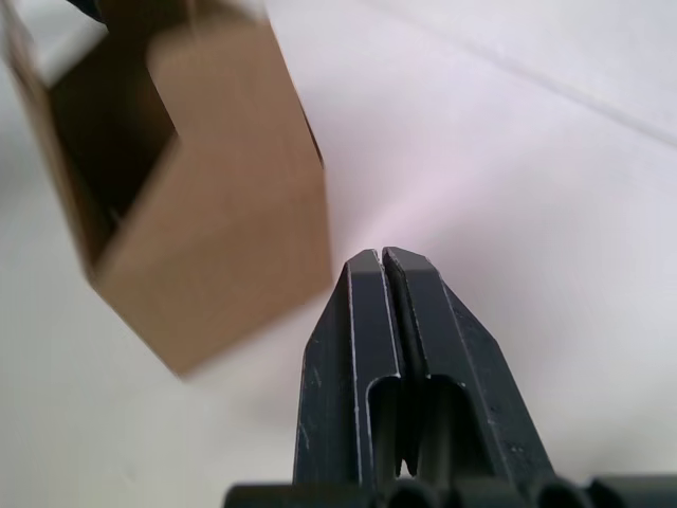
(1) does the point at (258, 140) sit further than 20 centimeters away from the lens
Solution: No
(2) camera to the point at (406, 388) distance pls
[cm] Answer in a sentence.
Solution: The depth of the point at (406, 388) is 6.2 centimeters.
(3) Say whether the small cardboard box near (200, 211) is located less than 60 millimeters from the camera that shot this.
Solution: No
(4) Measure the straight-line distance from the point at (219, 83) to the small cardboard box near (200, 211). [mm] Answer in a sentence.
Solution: The distance of the point at (219, 83) from the small cardboard box near (200, 211) is about 33 millimeters.
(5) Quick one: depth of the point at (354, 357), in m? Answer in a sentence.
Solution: The z-distance from the camera to the point at (354, 357) is 0.062 meters.
